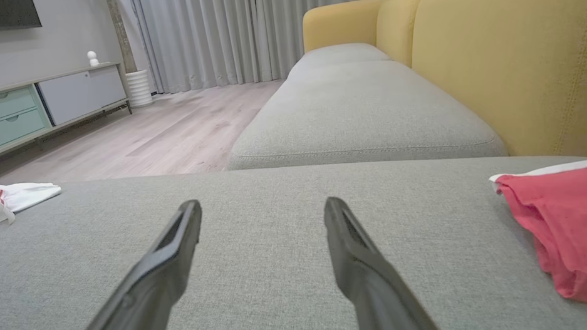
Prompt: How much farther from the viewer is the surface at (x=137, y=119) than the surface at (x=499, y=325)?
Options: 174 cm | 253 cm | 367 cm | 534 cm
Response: 253 cm

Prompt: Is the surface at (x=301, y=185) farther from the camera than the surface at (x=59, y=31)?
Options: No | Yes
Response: No

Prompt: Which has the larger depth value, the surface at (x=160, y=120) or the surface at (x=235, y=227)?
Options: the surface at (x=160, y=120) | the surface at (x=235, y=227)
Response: the surface at (x=160, y=120)

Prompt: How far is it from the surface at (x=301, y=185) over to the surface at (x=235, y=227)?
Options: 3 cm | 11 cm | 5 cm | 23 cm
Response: 11 cm

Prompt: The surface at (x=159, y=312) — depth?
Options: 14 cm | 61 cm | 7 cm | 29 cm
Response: 7 cm

